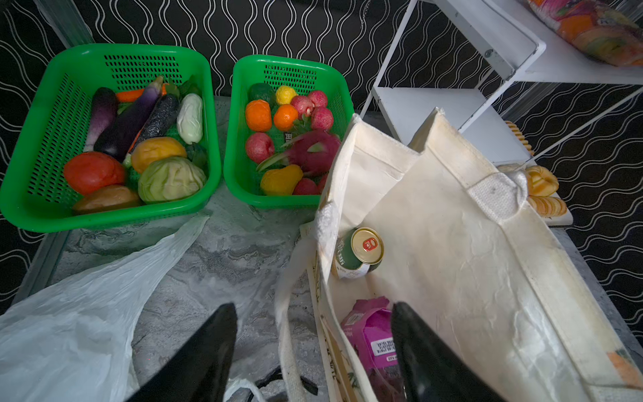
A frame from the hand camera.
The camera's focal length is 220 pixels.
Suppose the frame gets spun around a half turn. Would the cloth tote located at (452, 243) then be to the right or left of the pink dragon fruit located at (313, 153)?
Left.
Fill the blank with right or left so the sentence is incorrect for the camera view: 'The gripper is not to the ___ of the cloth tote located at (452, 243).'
Left.
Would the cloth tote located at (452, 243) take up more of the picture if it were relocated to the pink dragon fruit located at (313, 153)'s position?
No.
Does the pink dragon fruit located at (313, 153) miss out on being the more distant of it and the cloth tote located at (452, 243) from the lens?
No.
